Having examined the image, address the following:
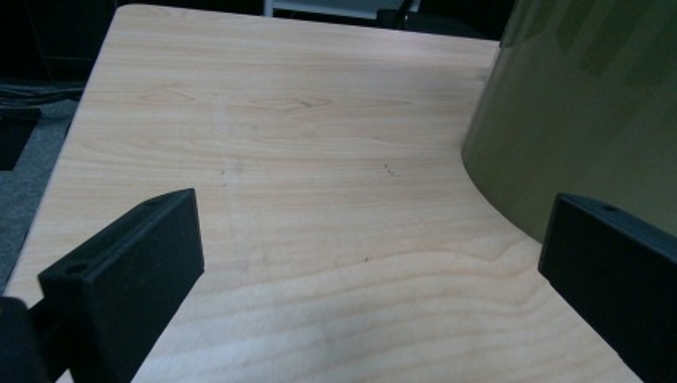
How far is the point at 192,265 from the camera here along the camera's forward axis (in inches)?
3.33

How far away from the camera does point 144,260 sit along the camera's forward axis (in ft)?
0.22

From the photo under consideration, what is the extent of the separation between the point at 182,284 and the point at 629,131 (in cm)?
18.6

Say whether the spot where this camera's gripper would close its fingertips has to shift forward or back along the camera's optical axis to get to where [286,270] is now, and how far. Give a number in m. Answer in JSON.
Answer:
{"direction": "forward", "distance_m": 0.038}

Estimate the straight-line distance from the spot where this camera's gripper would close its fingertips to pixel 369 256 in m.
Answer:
0.06

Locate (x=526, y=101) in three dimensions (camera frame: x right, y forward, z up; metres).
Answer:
(0.098, 0.180, 0.047)

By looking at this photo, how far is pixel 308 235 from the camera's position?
0.17 metres

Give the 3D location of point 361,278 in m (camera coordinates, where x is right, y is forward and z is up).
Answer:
(0.010, 0.153, -0.038)

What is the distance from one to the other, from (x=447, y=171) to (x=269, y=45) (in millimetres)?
220

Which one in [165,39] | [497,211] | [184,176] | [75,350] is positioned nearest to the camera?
[75,350]

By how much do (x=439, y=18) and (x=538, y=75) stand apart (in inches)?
48.93

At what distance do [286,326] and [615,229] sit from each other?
10.7 centimetres

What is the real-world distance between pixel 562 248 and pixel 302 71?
0.876 feet

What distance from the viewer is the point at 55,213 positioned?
0.490 feet

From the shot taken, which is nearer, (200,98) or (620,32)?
(620,32)

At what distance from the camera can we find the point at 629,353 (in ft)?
0.22

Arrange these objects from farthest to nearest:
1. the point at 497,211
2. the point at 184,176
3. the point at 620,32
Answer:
the point at 497,211 > the point at 184,176 > the point at 620,32

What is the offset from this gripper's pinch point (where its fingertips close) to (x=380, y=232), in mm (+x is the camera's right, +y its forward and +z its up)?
(12, 65, -19)

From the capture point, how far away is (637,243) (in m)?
0.07

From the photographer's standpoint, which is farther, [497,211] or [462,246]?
[497,211]

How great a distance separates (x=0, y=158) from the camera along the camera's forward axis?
0.93 metres

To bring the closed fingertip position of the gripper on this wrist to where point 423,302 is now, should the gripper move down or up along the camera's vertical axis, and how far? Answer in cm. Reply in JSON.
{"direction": "down", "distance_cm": 4.6}

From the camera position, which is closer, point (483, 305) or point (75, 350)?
point (75, 350)

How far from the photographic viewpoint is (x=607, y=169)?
16.2 centimetres

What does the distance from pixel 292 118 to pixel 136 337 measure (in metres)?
0.20

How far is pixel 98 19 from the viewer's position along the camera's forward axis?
3.475ft

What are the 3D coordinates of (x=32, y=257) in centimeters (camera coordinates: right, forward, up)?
(-11.8, 13.3, -2.5)
